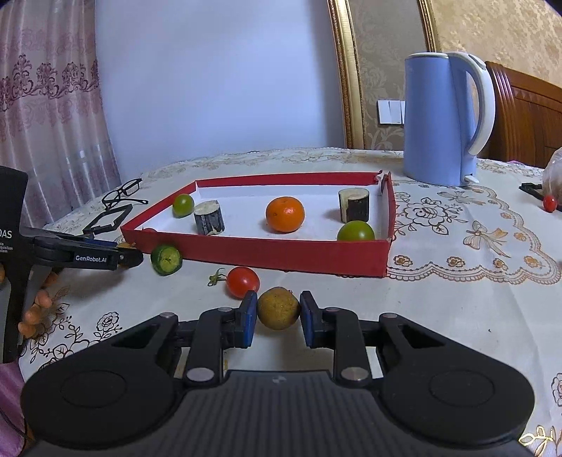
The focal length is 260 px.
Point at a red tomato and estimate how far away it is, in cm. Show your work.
Pixel: (242, 282)
Edge pixels: (226, 289), (256, 274)
Size in pixels = √((256 − 226)² + (289 − 274)²) = 34 px
Actual size ≈ 2.8 cm
Distance = focal length × actual size / size in pixels = 260 × 2.8 / 34 = 21.4 cm
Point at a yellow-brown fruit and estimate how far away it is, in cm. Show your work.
Pixel: (278, 308)
Edge pixels: (265, 291), (290, 326)
Size in pixels = √((290 − 265)² + (326 − 291)²) = 43 px
Actual size ≈ 2.2 cm
Distance = focal length × actual size / size in pixels = 260 × 2.2 / 43 = 13.3 cm
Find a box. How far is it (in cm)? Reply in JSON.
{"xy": [281, 251], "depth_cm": 22.0}
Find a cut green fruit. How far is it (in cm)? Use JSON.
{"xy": [167, 259], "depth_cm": 25.1}
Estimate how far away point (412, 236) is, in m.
0.255
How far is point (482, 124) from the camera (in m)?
0.277
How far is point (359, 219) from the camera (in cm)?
28.6
